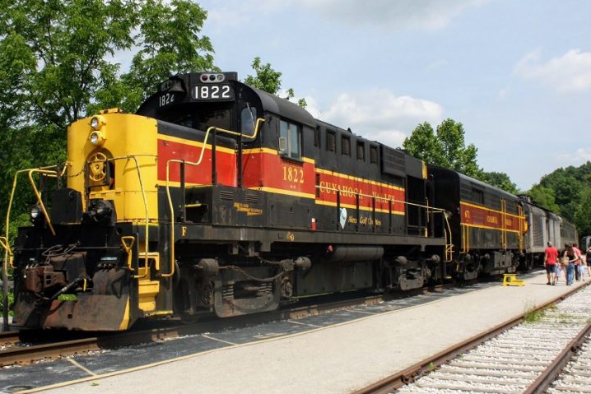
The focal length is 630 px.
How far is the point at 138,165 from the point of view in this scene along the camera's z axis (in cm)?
907

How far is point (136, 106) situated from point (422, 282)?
1062cm

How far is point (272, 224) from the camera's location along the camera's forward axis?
11.2m

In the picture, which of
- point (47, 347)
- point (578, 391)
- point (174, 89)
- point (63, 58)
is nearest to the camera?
point (578, 391)

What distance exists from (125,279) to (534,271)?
31.3 meters

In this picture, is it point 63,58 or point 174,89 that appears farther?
point 63,58

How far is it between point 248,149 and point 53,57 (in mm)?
13939

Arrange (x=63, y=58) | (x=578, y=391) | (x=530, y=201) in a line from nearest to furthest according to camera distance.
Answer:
(x=578, y=391) < (x=63, y=58) < (x=530, y=201)

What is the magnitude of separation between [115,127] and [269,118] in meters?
2.83

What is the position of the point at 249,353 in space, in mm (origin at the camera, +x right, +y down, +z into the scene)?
(-613, 2082, 8454)

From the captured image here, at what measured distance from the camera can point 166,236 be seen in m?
8.92

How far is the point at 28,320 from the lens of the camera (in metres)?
8.84

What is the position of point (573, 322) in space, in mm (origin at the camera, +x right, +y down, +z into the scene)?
(5177, 2348, 12240)

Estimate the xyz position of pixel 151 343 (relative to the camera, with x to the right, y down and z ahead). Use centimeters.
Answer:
(-211, 215, 922)

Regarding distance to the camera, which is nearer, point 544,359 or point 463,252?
point 544,359

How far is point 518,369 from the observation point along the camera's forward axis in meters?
7.74

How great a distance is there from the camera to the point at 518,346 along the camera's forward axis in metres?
9.52

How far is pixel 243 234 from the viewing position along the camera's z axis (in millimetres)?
10289

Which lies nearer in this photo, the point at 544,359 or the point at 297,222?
the point at 544,359

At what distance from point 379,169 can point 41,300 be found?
9.70 metres

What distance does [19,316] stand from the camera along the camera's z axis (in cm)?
892

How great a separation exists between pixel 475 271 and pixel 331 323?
42.6 feet

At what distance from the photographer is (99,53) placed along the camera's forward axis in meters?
20.9
